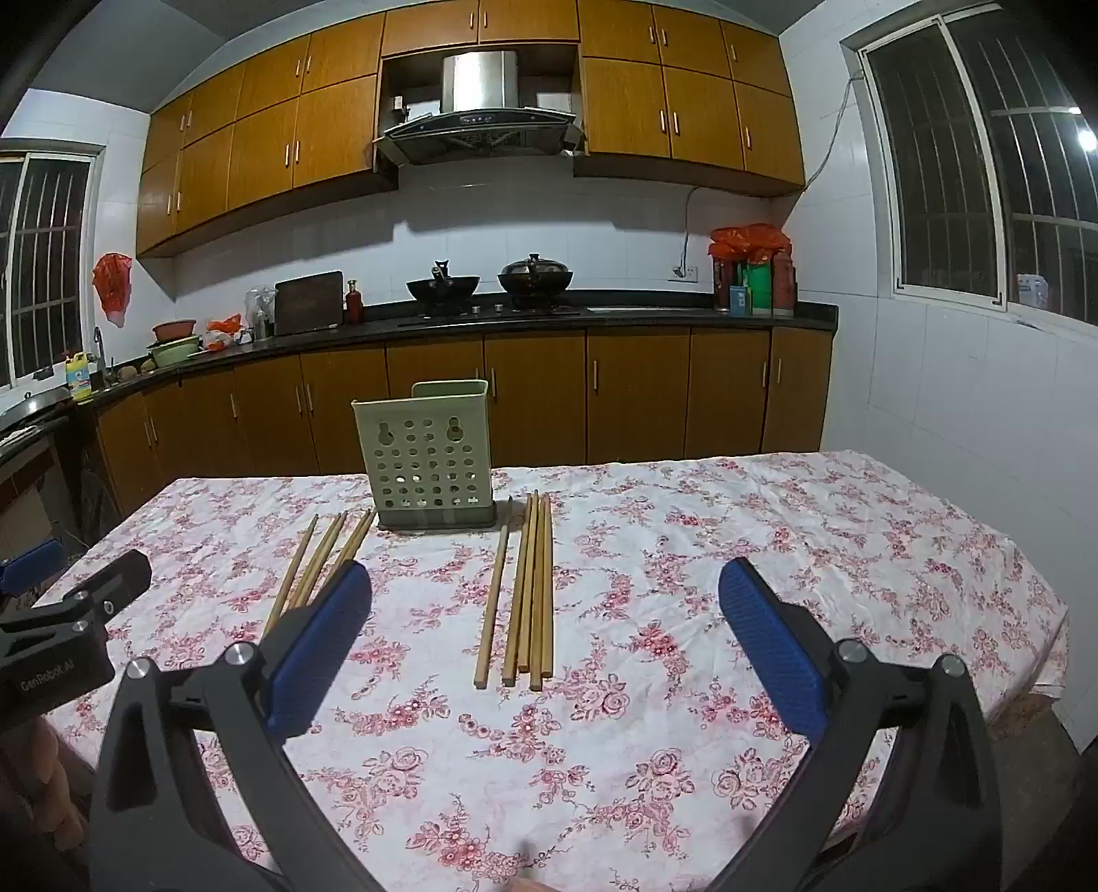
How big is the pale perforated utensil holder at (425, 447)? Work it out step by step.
True span ≈ 15.6 cm
Opposite edges: (419, 383), (427, 528)
Span in pixels = √((427 - 419)² + (528 - 383)²) = 145 px
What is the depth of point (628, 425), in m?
1.66
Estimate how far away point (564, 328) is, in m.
1.51
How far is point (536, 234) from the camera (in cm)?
189.7
